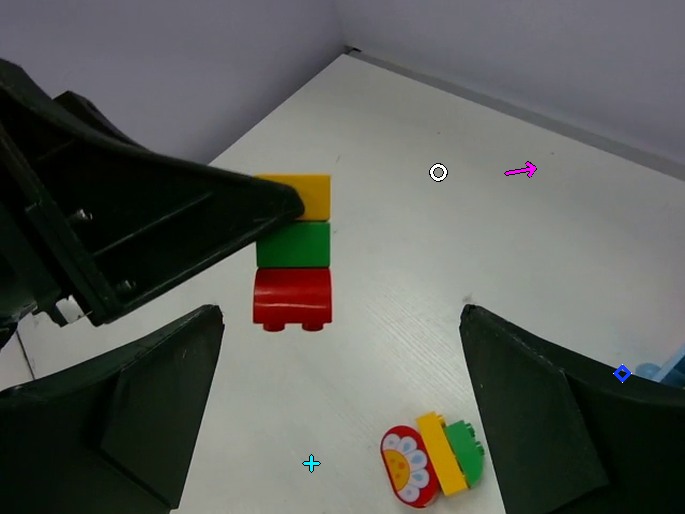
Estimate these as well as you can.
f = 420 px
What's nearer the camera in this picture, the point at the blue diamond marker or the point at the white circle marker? The point at the blue diamond marker
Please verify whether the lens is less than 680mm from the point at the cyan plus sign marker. Yes
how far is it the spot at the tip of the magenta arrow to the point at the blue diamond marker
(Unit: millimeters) 483mm
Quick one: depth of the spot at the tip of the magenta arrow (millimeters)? 513mm
